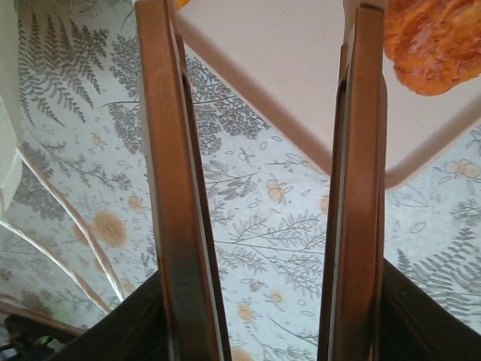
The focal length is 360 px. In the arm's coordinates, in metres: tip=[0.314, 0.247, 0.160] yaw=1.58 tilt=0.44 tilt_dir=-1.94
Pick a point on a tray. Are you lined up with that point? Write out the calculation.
Tray: at (275, 14)
Where the gripper would land: (274, 268)
Error right in the picture ≈ -0.059 m
Error up in the picture ≈ 0.070 m
Picture right, in the arm's axes = (cos(yaw), sin(yaw)) = (cos(1.58), sin(1.58)) = (-0.009, 1.000)
Picture up, in the arm's axes = (-sin(yaw), cos(yaw)) = (-1.000, -0.009)
Move = error right × picture right + error up × picture up = -0.059 × (-0.009, 1.000) + 0.070 × (-1.000, -0.009) = (-0.069, -0.060) m
New position = tip + move = (0.314, 0.247) + (-0.069, -0.060) = (0.245, 0.187) m
Length of the move = √((-0.069)² + (-0.060)²) = 0.091 m
Lined up (within 0.02 m)? 0.091 ≥ 0.02, so no
